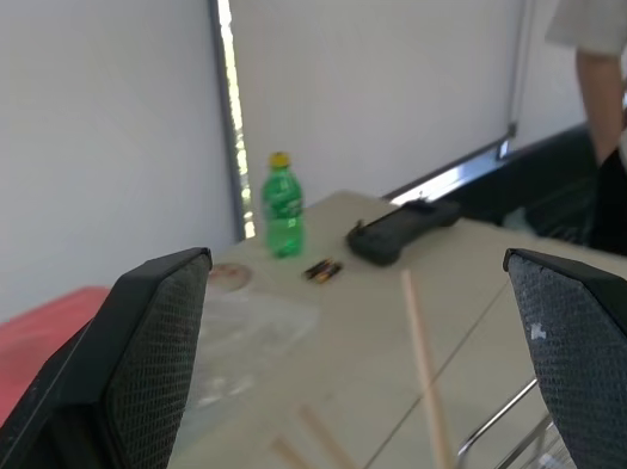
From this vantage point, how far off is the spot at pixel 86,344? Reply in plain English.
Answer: I'd estimate 6.5 cm.
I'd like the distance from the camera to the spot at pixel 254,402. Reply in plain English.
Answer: I'd say 45.9 cm.
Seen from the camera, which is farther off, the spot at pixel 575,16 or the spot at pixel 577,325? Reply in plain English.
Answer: The more distant is the spot at pixel 575,16.
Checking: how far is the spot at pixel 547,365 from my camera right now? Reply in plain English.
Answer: 8.9 cm from the camera.
